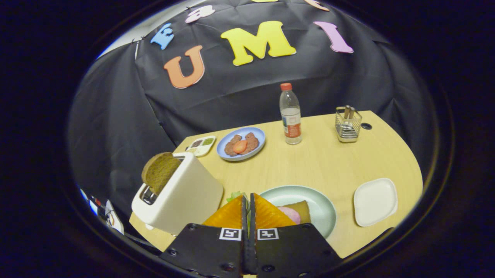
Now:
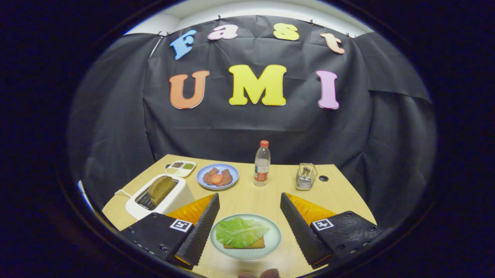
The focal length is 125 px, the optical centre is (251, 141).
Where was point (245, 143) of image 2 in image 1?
[265, 100]
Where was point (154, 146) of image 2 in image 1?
[172, 134]
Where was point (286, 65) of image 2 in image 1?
[280, 20]
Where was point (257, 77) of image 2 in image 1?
[254, 34]
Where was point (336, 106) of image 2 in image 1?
[351, 51]
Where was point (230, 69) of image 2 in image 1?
[222, 36]
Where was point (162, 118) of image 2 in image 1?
[170, 103]
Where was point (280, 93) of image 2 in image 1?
[286, 43]
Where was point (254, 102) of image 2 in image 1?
[261, 56]
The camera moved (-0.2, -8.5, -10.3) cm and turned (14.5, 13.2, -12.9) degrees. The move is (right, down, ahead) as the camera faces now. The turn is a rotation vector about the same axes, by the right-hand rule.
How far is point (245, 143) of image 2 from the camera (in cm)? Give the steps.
In image 1: (265, 100)
Lens distortion: too large to triangulate
Depth by eye ≈ 83.7 cm
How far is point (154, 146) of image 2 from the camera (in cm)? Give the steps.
In image 1: (172, 134)
Lens distortion: too large to triangulate
Depth by eye ≈ 82.1 cm
